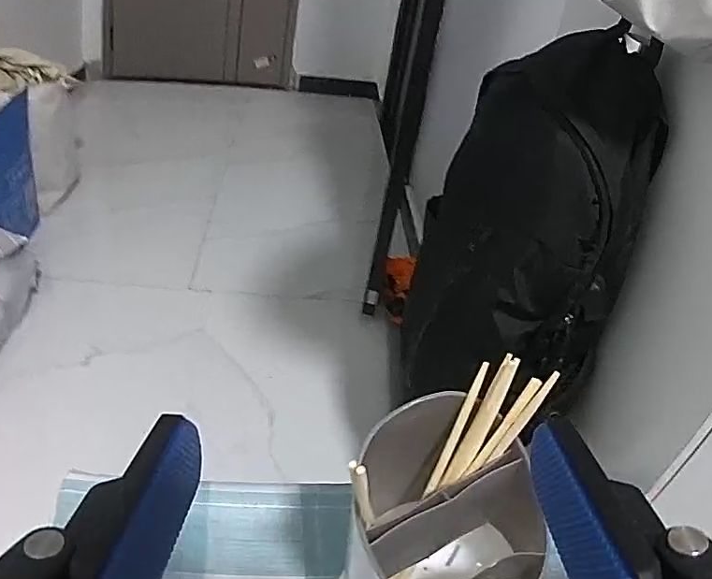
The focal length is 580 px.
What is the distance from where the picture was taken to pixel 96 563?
0.232 ft

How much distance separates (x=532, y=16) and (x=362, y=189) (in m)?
0.983

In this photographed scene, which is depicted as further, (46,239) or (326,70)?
(326,70)

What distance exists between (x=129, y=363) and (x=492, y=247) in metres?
0.796

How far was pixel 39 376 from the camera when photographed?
3.226 feet

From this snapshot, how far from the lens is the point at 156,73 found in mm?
2333

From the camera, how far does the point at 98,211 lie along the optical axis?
145.9 cm

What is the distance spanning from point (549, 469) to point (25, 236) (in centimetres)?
145.2

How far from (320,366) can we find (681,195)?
2.656 ft

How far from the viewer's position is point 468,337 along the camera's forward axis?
0.555 meters

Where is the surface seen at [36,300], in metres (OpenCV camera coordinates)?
(-0.708, 0.026, 1.143)

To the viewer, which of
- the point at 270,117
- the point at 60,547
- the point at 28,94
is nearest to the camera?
the point at 60,547

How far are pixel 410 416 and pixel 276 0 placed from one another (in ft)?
7.550

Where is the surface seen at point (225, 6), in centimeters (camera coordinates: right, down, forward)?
(-54.9, -118.9, 217.6)

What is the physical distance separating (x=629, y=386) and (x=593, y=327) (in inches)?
2.72

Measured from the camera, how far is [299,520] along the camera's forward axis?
41.5 centimetres

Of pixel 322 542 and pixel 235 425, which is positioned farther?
pixel 235 425

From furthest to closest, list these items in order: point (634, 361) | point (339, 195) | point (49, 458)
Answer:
point (339, 195), point (49, 458), point (634, 361)

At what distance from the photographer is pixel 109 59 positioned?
224.7 centimetres

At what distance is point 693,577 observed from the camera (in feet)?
0.216

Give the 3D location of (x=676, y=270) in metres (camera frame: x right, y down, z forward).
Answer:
(0.283, -0.016, 0.454)

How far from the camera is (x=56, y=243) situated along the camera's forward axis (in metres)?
1.315

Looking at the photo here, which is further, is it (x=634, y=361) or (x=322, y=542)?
(x=634, y=361)
